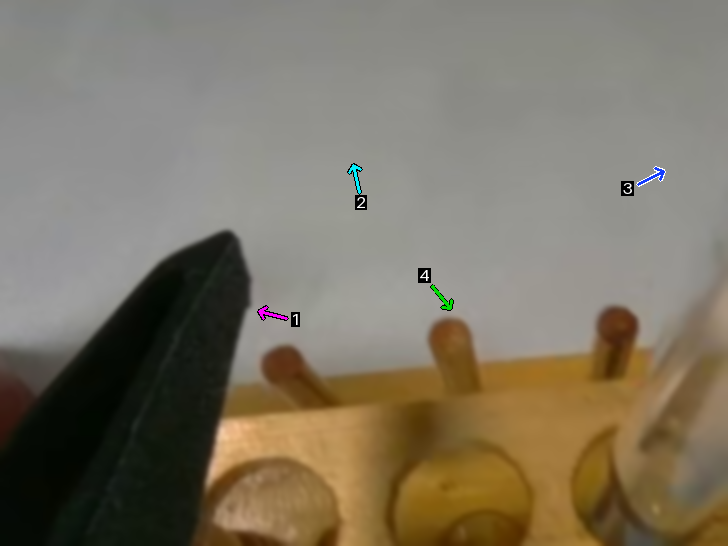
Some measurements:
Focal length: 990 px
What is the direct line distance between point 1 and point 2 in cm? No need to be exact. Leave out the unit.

5

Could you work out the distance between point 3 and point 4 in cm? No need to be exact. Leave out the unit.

7

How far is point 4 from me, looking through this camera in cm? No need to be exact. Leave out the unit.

26

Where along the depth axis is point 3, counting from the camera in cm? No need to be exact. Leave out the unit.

27

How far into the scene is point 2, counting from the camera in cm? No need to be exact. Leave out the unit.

29

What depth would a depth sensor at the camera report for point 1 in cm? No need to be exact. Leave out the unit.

27

